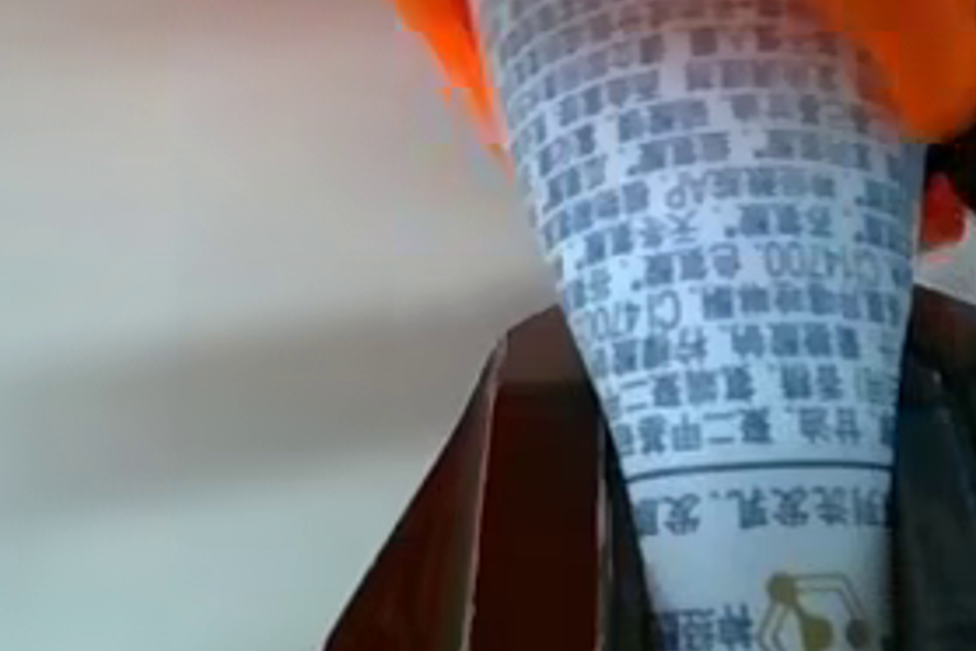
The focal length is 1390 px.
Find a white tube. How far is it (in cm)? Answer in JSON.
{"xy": [715, 180], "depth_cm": 7.1}
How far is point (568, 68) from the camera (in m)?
0.076
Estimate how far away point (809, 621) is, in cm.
6.8
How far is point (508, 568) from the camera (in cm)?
6.4
